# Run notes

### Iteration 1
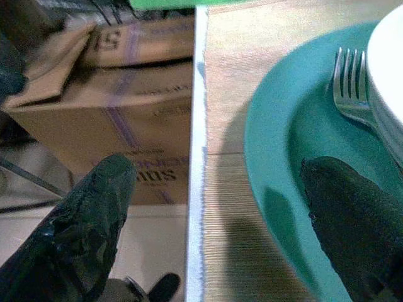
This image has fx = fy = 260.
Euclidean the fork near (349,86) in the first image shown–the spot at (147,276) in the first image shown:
79.1 centimeters

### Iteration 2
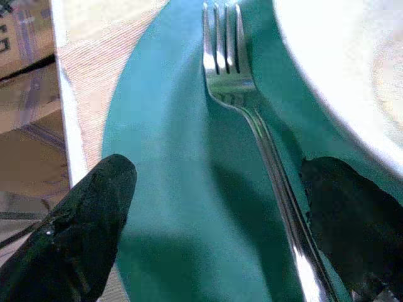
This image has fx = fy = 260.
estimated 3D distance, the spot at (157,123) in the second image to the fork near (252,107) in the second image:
4.6 centimeters
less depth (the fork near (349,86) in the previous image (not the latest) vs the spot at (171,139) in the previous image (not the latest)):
the fork near (349,86) in the previous image (not the latest)
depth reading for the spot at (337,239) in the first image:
7.6 centimeters
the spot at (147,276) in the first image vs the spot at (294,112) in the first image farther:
the spot at (147,276) in the first image
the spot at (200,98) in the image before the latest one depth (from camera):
19.7 centimeters
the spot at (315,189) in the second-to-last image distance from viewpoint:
8.7 centimeters
